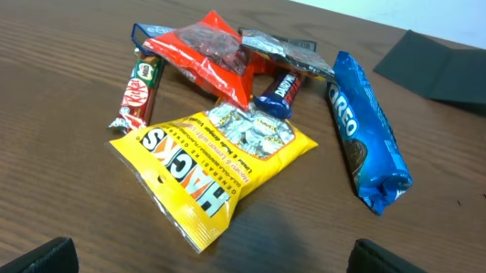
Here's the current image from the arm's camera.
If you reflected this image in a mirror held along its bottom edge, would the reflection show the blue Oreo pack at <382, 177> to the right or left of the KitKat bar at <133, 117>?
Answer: Right
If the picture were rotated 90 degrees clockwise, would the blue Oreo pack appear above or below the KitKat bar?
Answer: Below
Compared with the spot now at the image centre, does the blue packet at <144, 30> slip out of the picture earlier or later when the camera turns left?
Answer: Later
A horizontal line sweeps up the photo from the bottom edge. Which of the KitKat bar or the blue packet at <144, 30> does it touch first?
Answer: The KitKat bar
